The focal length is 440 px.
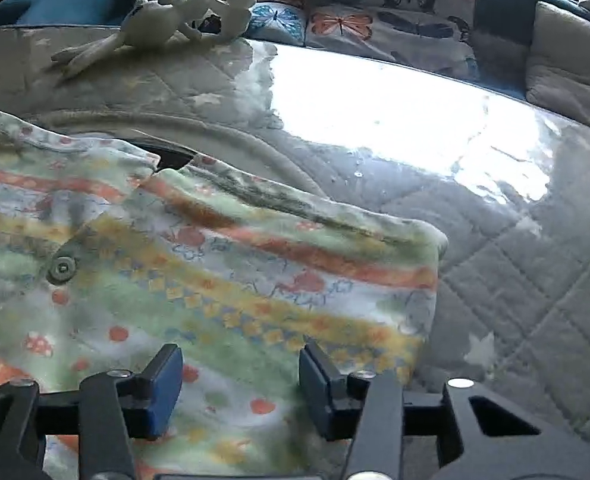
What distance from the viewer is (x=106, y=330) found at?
0.17 meters

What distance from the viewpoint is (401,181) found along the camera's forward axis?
279 millimetres

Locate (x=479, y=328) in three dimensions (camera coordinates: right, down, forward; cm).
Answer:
(9.1, 4.2, 20.0)

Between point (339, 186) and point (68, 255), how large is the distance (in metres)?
0.16

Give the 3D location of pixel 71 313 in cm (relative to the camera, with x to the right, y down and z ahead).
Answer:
(-9.7, 3.2, 17.4)

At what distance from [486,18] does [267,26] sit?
82.7 centimetres

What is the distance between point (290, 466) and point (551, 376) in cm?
13.8

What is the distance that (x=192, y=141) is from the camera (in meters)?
0.28

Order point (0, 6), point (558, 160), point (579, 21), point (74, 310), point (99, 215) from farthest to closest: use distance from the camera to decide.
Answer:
point (579, 21), point (0, 6), point (558, 160), point (99, 215), point (74, 310)

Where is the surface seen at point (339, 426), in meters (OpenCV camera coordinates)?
(0.012, 0.045, 0.102)

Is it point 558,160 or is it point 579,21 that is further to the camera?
point 579,21

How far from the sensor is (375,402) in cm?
8.6

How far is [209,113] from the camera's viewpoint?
31.2 cm

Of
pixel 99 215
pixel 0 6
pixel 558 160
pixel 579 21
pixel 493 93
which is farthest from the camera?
pixel 579 21

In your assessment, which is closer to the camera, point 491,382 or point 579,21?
point 491,382

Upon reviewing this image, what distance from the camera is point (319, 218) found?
0.776ft

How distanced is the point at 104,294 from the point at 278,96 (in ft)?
0.73

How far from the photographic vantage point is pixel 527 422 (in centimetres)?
7.8

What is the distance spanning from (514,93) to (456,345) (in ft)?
4.87

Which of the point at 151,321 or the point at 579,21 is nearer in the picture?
the point at 151,321

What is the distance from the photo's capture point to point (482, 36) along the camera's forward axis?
55.95 inches

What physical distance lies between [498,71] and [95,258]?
1662 millimetres

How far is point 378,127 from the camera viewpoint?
32.5cm
